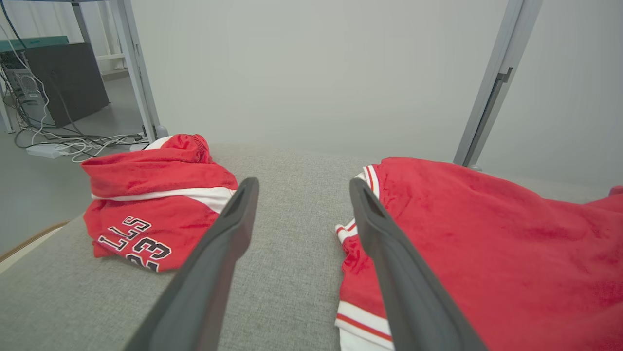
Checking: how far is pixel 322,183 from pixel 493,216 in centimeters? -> roughly 20.0 cm
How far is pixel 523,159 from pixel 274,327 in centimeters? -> roughly 77.8 cm
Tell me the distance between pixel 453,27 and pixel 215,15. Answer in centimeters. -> roughly 60.1 cm
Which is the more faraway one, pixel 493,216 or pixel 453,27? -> pixel 453,27
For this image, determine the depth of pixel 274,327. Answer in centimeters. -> roughly 17.0 cm
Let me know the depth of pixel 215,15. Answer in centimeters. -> roughly 63.4 cm
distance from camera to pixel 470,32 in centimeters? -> roughly 52.9 cm
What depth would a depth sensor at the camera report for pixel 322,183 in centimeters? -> roughly 33.2 cm
